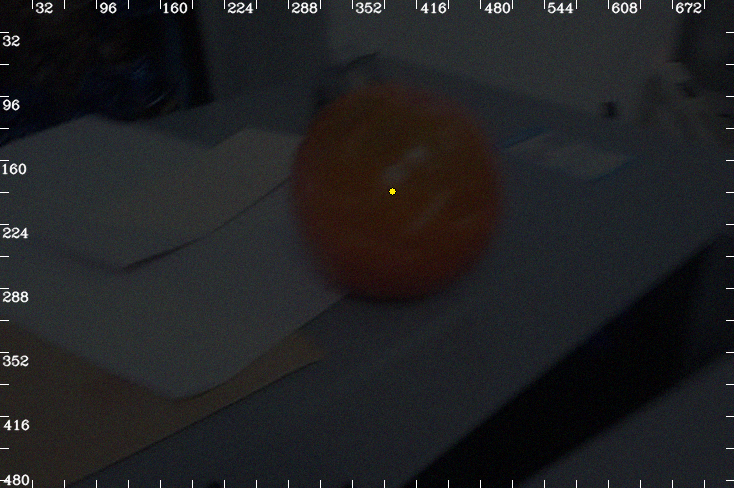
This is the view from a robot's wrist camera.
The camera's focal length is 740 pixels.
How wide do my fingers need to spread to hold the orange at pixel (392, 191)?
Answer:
7 centimetres
